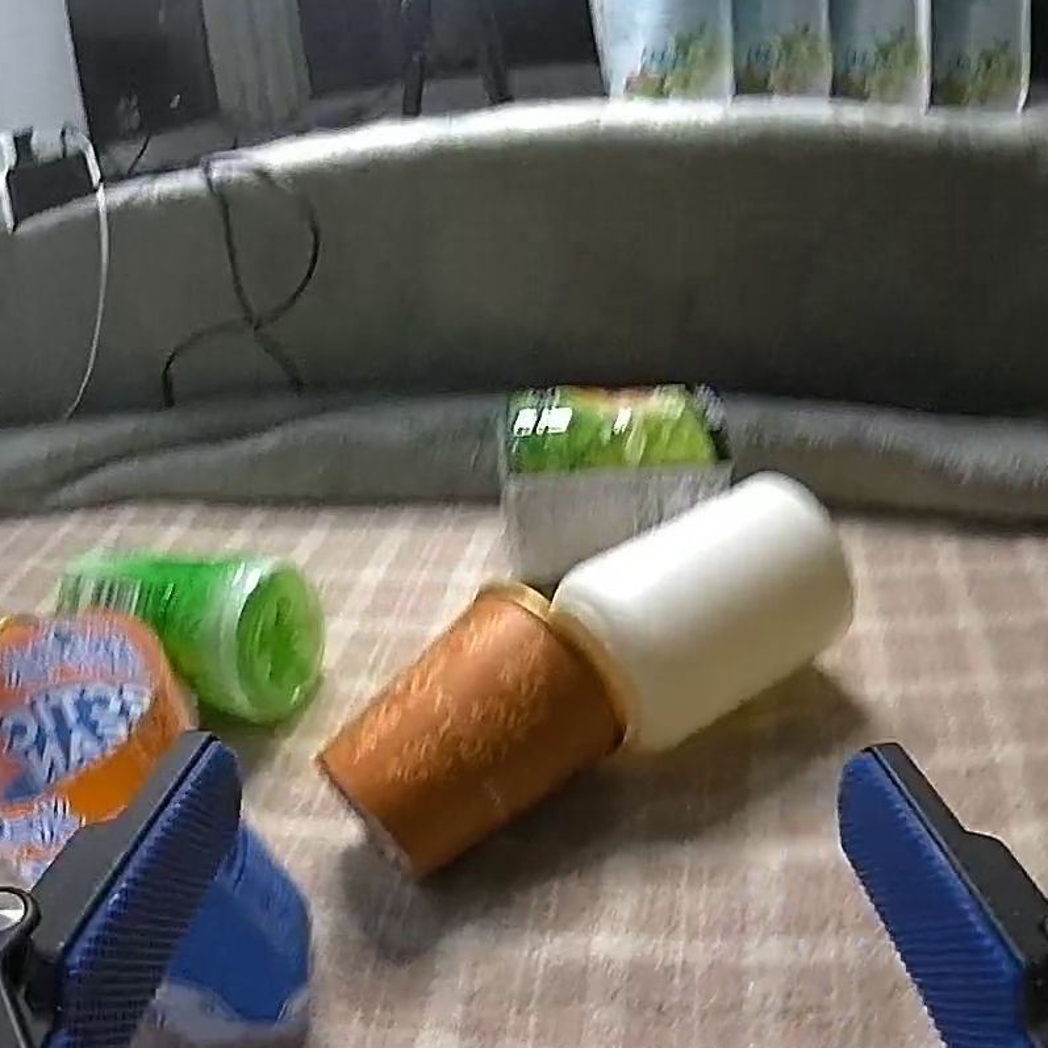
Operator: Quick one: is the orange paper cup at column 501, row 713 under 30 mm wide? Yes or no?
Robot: No.
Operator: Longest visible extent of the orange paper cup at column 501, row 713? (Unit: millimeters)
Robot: Approx. 83 mm.
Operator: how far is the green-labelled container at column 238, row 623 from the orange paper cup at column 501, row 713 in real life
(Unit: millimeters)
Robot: Approx. 111 mm.
